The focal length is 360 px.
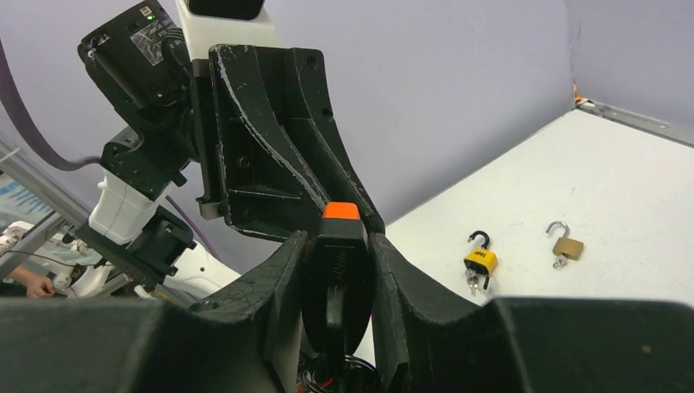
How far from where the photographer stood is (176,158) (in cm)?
30.4

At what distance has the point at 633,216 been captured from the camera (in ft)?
1.885

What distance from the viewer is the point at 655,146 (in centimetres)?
64.9

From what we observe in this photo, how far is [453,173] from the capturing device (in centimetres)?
87.2

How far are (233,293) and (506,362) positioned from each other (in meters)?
0.062

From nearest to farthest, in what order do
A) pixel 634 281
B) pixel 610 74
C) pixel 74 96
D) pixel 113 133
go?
1. pixel 634 281
2. pixel 74 96
3. pixel 113 133
4. pixel 610 74

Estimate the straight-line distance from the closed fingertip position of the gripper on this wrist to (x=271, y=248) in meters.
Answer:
0.720

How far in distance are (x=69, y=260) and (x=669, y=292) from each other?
1.576 m

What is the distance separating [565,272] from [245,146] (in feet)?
1.869

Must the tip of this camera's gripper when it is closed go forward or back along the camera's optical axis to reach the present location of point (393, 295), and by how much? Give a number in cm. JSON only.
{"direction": "back", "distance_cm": 6.0}

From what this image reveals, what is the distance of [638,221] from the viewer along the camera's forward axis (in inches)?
22.24

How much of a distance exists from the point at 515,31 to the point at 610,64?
0.204m

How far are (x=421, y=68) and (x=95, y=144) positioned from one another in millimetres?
626

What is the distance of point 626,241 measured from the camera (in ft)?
1.807

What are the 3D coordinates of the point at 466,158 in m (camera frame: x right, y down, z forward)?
(0.297, -0.091, 0.861)

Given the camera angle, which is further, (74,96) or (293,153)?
(74,96)

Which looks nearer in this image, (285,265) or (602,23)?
(285,265)

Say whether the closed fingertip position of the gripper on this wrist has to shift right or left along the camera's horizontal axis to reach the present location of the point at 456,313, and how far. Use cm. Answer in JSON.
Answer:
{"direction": "right", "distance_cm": 2.4}

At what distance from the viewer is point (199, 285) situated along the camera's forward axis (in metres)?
0.505

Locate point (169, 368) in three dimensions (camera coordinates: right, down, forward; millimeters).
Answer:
(-21, 21, 43)

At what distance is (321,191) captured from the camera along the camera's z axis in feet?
0.562

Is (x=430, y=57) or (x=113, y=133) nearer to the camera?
(x=113, y=133)

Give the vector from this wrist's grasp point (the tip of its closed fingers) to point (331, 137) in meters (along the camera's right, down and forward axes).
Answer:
(-0.004, -0.050, 0.044)

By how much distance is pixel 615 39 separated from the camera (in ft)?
2.249

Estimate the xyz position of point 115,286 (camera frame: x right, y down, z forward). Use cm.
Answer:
(-79.9, 31.8, 122.9)

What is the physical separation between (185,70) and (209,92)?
0.213 feet

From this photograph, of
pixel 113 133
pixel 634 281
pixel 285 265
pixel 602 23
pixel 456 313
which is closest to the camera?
pixel 456 313
